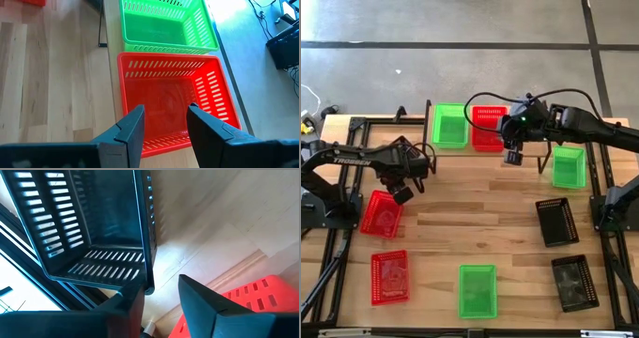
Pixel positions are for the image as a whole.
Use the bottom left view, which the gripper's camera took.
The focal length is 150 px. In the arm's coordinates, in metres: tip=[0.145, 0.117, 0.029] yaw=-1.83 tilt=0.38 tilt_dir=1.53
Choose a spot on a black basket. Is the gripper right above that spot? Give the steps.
Black basket: pixel (93, 230)
Spot straight below the gripper: (177, 256)
Offset right in the image ≈ -0.096 m
Offset up in the image ≈ 0.017 m
Image right, in the arm's axes = (cos(yaw), sin(yaw)) = (cos(-1.83), sin(-1.83)) = (-0.256, -0.967)
Image up, in the arm's axes = (-sin(yaw), cos(yaw)) = (0.967, -0.256)
Move = offset right × image right + offset up × image up = -0.096 × (-0.256, -0.967) + 0.017 × (0.967, -0.256) = (0.041, 0.088) m
New position = tip + move = (0.145, 0.117) + (0.041, 0.088) = (0.186, 0.205) m
Distance to move = √(0.041² + 0.088²) = 0.097 m
Lined up (within 0.02 m)? 0.097 ≥ 0.02, so no
